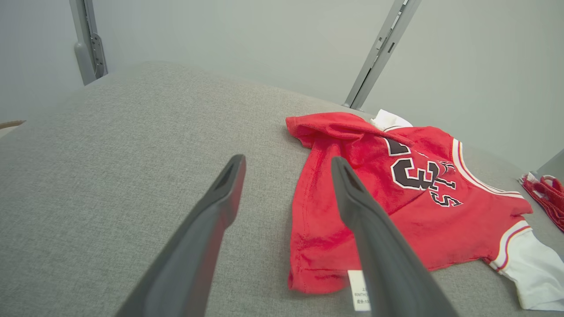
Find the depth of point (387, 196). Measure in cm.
Its depth is about 28.1 cm.

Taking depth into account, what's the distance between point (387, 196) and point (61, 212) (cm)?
~35.1 cm

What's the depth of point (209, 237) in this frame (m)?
The depth is 0.067 m.

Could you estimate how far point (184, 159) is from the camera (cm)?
About 25.3 cm.

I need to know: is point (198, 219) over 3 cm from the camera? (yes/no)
yes

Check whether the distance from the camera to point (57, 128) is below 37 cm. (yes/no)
yes

